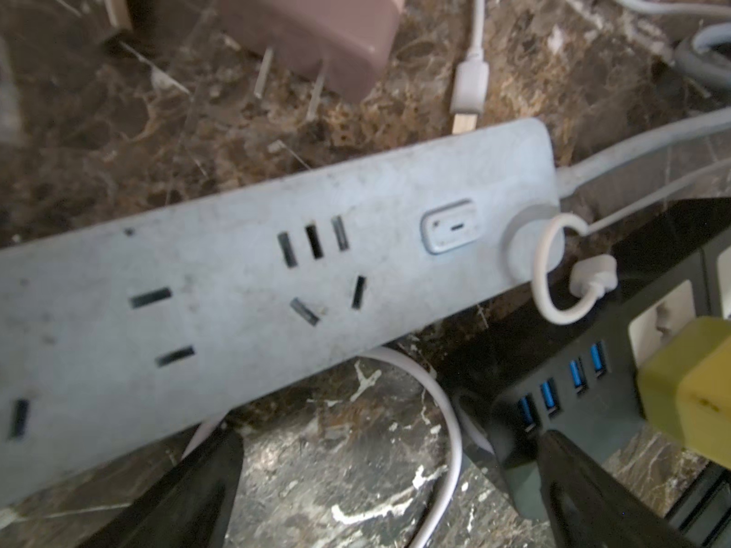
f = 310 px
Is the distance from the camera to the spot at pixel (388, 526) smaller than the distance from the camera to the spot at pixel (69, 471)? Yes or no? No.
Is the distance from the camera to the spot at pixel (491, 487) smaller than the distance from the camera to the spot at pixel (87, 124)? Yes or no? No.
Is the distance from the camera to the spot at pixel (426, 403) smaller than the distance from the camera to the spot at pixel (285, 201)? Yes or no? No.
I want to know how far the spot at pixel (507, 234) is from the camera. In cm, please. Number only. 8.6
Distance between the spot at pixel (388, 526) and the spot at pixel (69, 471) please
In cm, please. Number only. 10.3
